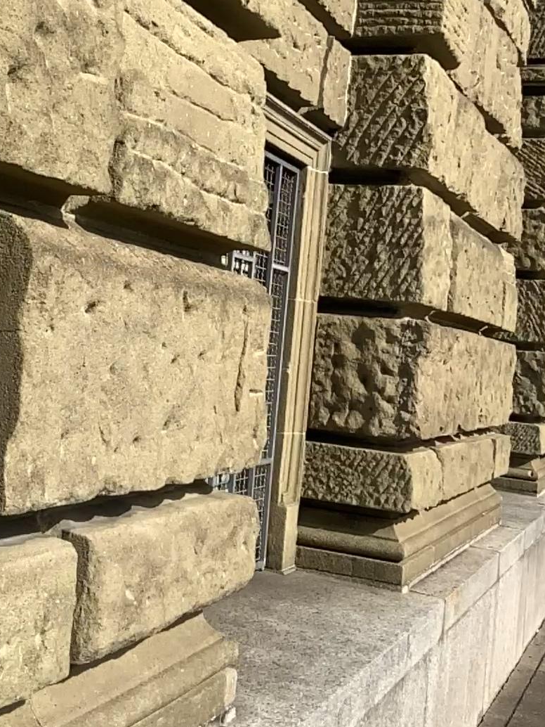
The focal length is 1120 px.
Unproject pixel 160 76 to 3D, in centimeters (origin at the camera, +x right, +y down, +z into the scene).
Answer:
(-21, -53, 205)

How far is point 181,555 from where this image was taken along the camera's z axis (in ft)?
7.55

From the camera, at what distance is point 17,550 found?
1.70 m

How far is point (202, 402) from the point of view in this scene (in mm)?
2284

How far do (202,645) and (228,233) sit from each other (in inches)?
35.5

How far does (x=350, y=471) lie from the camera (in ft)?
14.2

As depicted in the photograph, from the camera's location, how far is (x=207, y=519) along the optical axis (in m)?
2.42

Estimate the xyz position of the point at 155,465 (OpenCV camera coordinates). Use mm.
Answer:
(-213, 185, 2044)

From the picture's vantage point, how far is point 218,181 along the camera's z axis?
2.31 meters

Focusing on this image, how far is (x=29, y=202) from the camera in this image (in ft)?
5.82

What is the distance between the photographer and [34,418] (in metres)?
1.67

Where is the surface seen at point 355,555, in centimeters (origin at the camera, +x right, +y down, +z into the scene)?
(30, 71, 429)

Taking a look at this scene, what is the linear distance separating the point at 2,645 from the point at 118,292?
0.61 m

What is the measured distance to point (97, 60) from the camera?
5.92ft
